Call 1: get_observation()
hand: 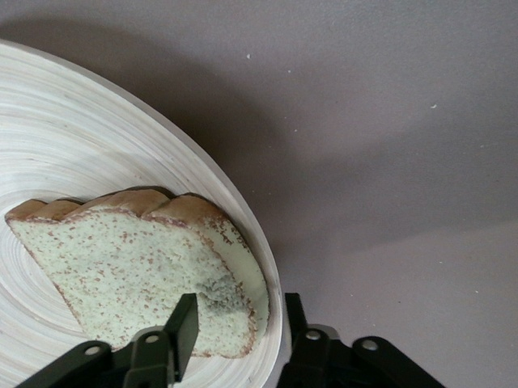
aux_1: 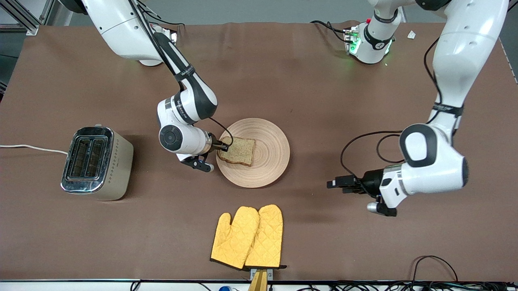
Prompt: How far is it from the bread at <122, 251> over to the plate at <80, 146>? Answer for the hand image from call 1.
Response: 0.057 m

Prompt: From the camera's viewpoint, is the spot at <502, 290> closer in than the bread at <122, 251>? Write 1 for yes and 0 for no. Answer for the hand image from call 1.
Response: 0

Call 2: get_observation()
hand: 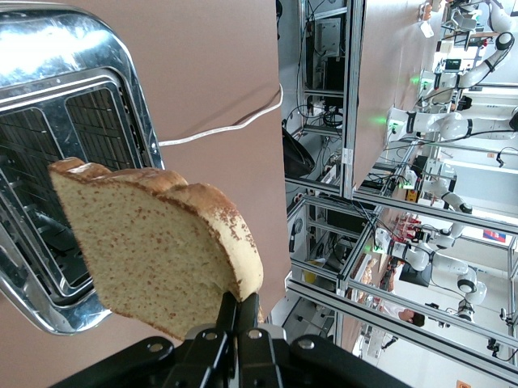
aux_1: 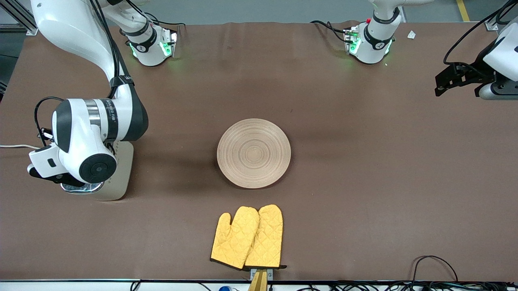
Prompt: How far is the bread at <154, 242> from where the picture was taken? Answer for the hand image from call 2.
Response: 0.170 m

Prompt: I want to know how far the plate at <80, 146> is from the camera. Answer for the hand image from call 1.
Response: 0.156 m

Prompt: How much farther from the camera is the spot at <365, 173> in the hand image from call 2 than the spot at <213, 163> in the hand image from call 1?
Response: 1.582 m

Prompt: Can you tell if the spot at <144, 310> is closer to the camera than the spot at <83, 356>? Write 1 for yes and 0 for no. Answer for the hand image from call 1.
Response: 0

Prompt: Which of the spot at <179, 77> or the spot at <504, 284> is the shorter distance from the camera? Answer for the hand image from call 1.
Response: The spot at <179, 77>

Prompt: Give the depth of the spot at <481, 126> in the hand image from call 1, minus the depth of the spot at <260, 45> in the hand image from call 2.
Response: -0.516 m

